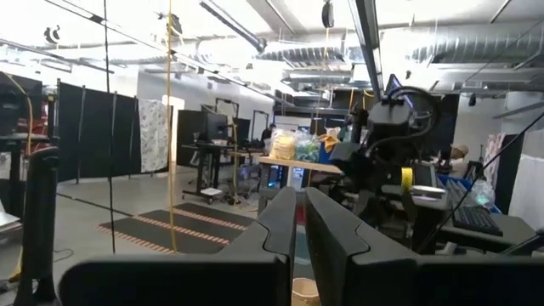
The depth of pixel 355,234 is 0.07 m.
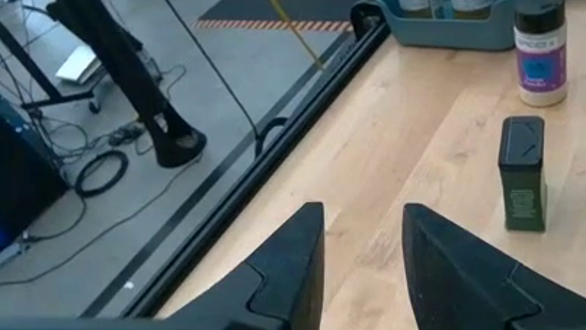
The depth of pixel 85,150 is 2.57 m.
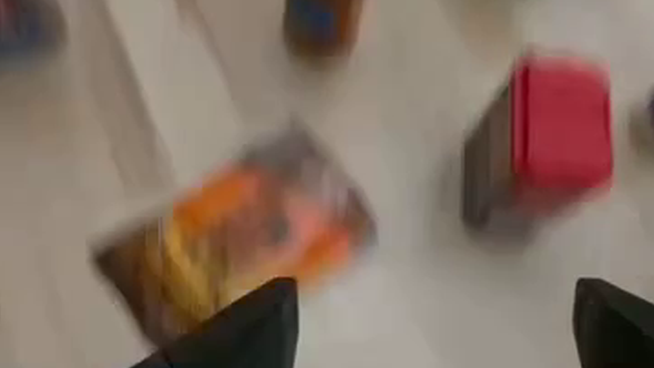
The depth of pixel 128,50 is 0.34 m.
